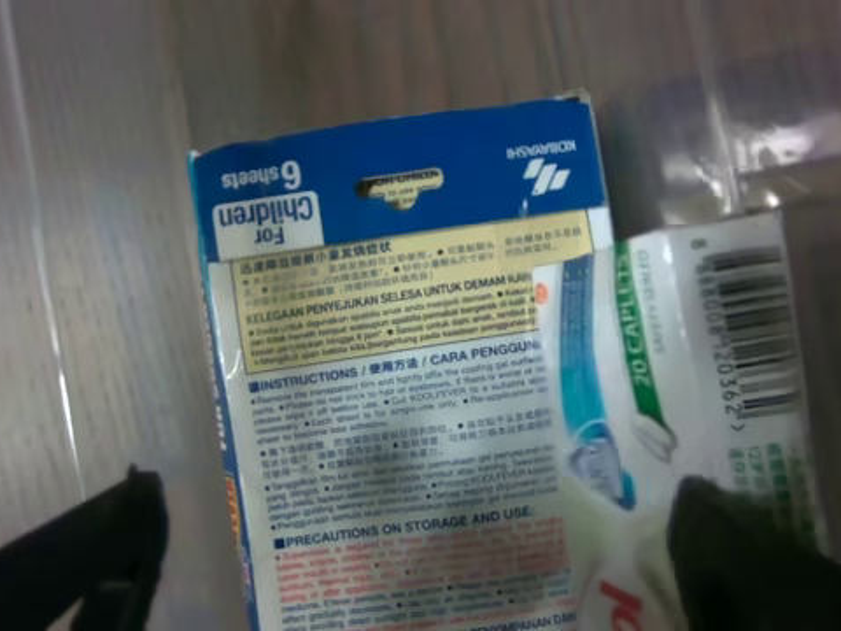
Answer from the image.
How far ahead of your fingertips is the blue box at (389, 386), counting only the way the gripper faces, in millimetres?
Approx. 45 mm.
